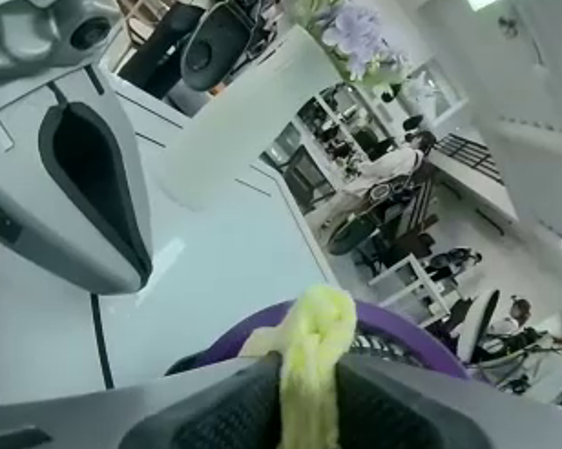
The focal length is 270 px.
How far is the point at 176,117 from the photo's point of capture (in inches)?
18.16

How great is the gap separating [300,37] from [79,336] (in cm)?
32.1

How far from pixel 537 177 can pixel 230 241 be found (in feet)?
14.213

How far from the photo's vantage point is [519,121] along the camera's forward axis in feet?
8.361

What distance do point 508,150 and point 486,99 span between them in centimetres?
85.3

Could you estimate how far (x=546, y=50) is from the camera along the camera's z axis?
4.787ft

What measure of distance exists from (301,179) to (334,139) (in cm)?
66.6

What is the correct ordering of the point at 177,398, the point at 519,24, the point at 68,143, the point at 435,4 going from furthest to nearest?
the point at 435,4, the point at 519,24, the point at 68,143, the point at 177,398

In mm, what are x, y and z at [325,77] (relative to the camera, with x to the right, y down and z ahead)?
(45, -155, 266)

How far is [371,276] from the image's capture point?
3.994 metres

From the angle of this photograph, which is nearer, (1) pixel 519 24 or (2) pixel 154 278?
(2) pixel 154 278

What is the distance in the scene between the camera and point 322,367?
0.091 meters

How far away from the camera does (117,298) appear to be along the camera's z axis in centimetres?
20.6

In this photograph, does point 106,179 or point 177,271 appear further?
point 177,271

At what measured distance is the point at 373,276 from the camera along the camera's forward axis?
402.0 cm

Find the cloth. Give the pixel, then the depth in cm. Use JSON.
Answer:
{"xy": [311, 378], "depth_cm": 8.9}

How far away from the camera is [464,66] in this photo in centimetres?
278.9

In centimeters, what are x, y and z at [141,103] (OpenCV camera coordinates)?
(-22.3, -18.9, 39.5)
